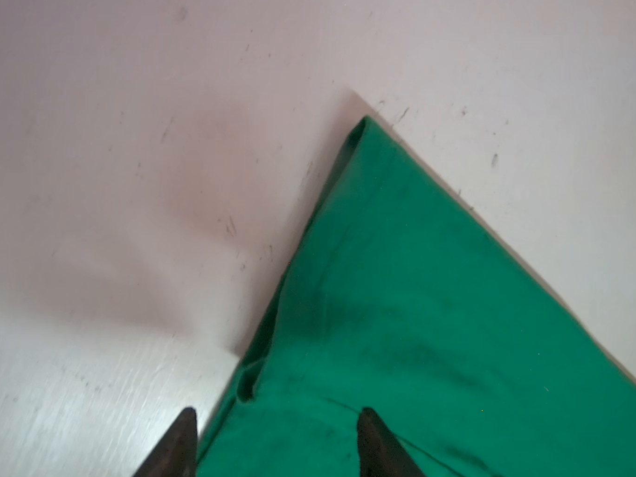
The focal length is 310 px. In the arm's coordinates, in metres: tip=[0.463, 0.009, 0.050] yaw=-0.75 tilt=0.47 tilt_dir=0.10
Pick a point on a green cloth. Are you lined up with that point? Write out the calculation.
Green cloth: at (410, 324)
Spot straight below the gripper: (246, 373)
Gap right in the image ≈ 0.080 m
Gap up in the image ≈ 0.011 m
Image right, in the arm's axes = (cos(yaw), sin(yaw)) = (cos(-0.75), sin(-0.75)) = (0.732, -0.682)
Image up, in the arm's axes = (-sin(yaw), cos(yaw)) = (0.682, 0.732)
Move = gap right · image right + gap up · image up = 0.080 · (0.732, -0.682) + 0.011 · (0.682, 0.732) = (0.066, -0.047) m
Target = tip + move = (0.463, 0.009) + (0.066, -0.047) = (0.529, -0.038) m
Distance to move = √(0.066² + (-0.047)²) = 0.081 m
Lined up (within 0.02 m)? 0.081 ≥ 0.02, so no
